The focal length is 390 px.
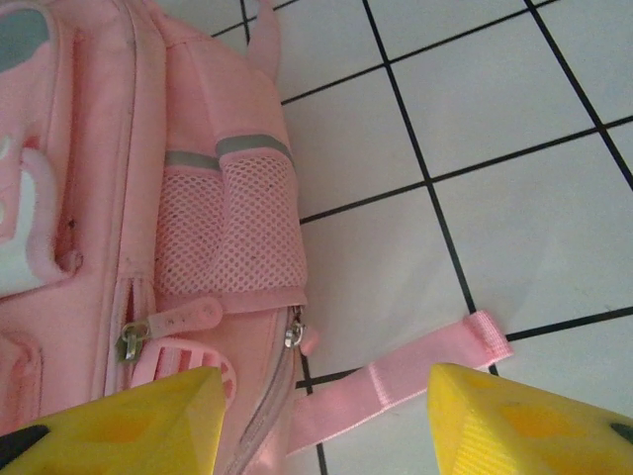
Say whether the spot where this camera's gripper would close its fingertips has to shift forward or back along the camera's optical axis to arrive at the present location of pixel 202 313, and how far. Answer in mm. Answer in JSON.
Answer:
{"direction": "forward", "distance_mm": 69}

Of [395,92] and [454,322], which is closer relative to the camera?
[454,322]

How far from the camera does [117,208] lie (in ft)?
0.535

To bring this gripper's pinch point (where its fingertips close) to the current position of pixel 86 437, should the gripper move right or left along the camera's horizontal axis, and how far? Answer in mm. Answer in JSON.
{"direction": "left", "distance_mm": 39}

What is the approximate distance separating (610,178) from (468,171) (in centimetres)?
7.4

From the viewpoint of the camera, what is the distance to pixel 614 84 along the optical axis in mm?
228

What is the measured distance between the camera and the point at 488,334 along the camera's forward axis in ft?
0.675

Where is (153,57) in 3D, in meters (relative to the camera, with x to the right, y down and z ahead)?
(-0.086, -0.097, 0.205)

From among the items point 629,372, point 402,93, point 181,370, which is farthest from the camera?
point 402,93

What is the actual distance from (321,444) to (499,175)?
0.186 metres

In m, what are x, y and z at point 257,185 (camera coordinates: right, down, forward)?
(-0.029, -0.028, 0.194)

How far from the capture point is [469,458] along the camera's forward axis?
6.9 centimetres

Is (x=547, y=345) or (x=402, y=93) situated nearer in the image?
(x=547, y=345)

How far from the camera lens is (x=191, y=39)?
226mm

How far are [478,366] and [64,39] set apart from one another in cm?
27.4

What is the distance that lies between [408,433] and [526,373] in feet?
0.222

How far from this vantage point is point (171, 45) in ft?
0.735

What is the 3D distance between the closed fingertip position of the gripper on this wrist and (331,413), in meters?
0.140

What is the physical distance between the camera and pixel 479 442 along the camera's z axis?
65 mm

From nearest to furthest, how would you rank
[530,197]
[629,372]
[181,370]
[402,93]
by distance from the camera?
[181,370]
[629,372]
[530,197]
[402,93]

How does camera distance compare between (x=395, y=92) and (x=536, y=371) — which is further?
(x=395, y=92)

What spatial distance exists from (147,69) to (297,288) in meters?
0.134

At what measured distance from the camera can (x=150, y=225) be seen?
173 millimetres

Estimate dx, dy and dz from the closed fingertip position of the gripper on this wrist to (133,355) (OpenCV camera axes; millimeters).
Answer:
(-73, 10, 57)

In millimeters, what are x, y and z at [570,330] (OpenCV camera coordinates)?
(129, 45, 196)

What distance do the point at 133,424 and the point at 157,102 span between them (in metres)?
0.174

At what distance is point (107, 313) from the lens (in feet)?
0.506
